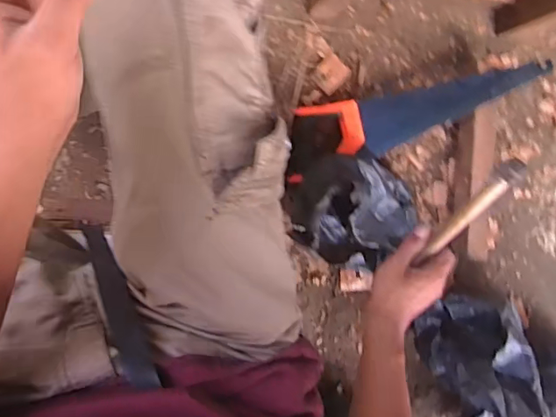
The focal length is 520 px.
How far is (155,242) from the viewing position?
1.388 ft

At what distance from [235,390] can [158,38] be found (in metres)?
0.274

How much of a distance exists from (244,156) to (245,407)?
0.649 ft

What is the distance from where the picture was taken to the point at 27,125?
25.9cm

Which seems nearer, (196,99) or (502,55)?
(196,99)

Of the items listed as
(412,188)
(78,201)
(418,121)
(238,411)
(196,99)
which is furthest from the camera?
(412,188)

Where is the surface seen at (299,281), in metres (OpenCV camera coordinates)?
(0.033, 0.119, 0.869)

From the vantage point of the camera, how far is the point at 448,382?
33.01 inches

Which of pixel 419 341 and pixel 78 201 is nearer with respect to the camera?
pixel 78 201

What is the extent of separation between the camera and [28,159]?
27.6 centimetres

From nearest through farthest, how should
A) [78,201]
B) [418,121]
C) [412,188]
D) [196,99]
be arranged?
[196,99], [78,201], [418,121], [412,188]

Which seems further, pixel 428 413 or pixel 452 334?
pixel 428 413

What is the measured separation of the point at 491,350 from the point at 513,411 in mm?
89

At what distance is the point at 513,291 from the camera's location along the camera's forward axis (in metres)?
0.938

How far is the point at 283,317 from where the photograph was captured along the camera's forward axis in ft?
1.549

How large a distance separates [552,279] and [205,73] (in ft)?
2.643

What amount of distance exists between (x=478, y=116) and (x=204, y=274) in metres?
0.609

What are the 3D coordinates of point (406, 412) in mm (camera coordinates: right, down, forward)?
(131, 209, 561)

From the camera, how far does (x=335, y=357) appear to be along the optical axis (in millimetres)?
883

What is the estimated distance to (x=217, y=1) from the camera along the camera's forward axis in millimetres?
363

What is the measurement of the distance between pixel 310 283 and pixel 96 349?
1.682ft

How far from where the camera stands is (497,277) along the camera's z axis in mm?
929

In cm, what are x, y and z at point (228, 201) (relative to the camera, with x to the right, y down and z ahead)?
(-3.9, -0.6, 40.0)
